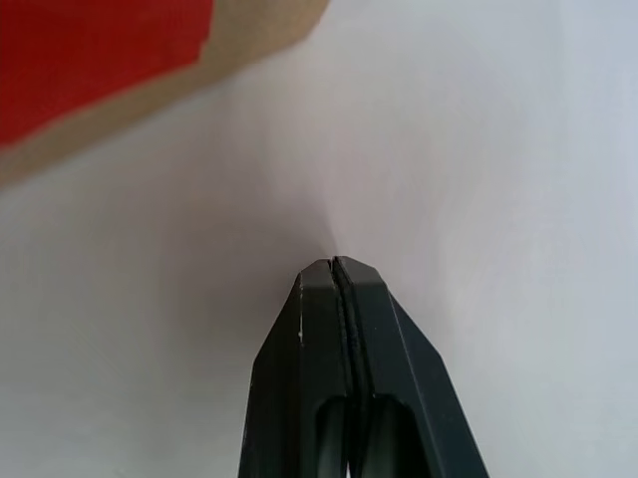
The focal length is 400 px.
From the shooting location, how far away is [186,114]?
0.097 metres

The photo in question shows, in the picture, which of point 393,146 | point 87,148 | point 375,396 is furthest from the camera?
point 393,146

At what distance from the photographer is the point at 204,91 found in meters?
0.099

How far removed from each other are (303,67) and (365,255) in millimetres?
56

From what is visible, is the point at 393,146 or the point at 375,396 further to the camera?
the point at 393,146

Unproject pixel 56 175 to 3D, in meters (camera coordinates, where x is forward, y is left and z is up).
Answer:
(0.086, 0.057, 0.014)

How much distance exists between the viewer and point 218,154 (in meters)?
0.100

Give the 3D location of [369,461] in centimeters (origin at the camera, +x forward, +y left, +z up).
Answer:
(6.1, -0.9, -3.5)

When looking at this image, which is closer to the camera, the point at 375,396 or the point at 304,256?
the point at 375,396

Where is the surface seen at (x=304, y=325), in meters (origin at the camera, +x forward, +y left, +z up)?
(0.066, 0.002, -0.015)

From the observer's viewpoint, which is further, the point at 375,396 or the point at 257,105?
the point at 257,105

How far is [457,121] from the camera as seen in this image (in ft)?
0.408

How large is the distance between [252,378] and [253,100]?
7.3cm

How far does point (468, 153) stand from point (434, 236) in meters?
0.031

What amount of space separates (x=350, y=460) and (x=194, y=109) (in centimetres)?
8.5

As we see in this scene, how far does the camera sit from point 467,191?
0.120 metres

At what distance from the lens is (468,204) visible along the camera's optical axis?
0.119 meters

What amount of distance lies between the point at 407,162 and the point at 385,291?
5.6 centimetres

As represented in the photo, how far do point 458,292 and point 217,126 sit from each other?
8.1 centimetres

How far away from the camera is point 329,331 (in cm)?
6.5

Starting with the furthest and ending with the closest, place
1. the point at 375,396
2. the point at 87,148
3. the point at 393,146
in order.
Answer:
the point at 393,146
the point at 87,148
the point at 375,396

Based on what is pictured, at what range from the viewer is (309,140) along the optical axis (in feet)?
0.355

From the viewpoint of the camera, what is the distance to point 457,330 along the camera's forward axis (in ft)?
0.360
